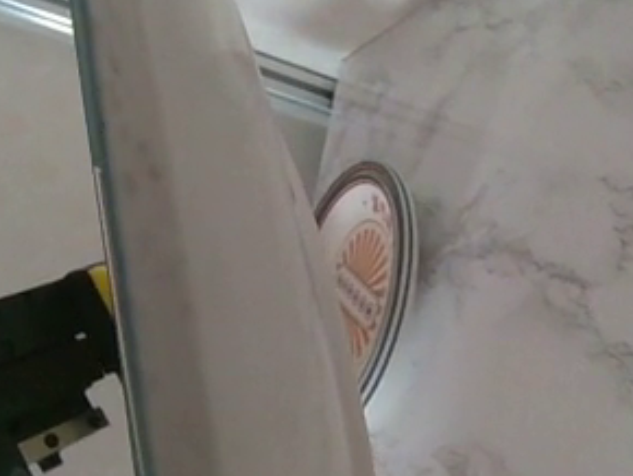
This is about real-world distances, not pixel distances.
- line length the point at x=415, y=36 to the point at x=529, y=293: 11 in
- the point at x=605, y=308 vs the point at x=38, y=7 closest: the point at x=605, y=308
- deeper object, the point at x=326, y=125 vs the point at x=487, y=372: the point at x=326, y=125
- depth at the point at x=415, y=36: 26 in
- the point at x=452, y=73 camera distance: 23 in
- sensor-to-point at x=529, y=293 distance: 18 in
- spatial distance the point at x=487, y=372 to the point at x=38, y=7: 21 in
